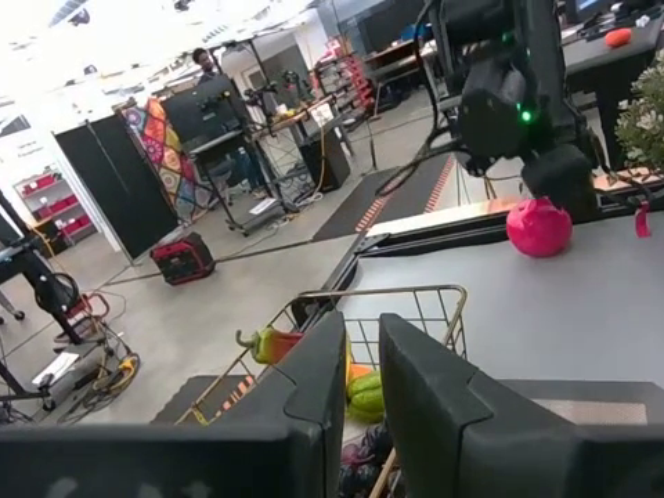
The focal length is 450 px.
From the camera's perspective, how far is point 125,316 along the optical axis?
3.768 meters

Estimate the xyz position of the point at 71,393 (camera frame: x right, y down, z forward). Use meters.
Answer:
(-1.709, 0.947, 2.866)

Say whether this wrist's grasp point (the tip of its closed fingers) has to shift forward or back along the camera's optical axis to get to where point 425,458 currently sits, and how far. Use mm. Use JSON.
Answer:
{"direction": "back", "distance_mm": 35}

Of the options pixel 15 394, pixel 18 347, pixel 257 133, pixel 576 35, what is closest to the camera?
pixel 576 35

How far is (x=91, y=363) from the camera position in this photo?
9.622 ft

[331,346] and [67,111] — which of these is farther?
[67,111]

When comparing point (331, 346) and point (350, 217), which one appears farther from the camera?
point (350, 217)

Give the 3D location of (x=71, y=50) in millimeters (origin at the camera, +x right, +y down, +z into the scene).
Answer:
(-2723, -2072, 4592)

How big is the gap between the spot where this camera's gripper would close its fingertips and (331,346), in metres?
0.026

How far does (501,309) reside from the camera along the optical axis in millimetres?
557

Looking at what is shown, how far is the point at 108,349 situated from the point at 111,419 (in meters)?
0.758

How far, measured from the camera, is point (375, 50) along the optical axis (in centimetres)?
511.5

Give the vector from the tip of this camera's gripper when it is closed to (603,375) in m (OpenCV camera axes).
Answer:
(0.241, 0.096, 0.302)

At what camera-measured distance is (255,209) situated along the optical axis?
454.8 cm

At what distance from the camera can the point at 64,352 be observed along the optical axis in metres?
3.186

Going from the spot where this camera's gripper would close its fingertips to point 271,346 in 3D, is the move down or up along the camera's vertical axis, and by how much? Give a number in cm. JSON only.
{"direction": "down", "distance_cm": 7.8}

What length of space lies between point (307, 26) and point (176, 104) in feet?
6.679

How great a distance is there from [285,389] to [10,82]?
5.595 m

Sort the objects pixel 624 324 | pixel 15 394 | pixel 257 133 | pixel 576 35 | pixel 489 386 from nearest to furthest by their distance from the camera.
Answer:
pixel 489 386
pixel 624 324
pixel 576 35
pixel 15 394
pixel 257 133

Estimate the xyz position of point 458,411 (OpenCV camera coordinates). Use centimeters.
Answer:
(1.7, 2.3, 6.2)

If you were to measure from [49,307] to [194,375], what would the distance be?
4.674ft

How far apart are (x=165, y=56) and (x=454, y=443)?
19.005 ft

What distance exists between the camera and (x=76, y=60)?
4.650 meters

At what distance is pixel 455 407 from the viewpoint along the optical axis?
63 millimetres

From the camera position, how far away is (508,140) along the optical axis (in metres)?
0.435

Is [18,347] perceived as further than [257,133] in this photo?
No

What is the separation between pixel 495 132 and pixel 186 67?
17.647 feet
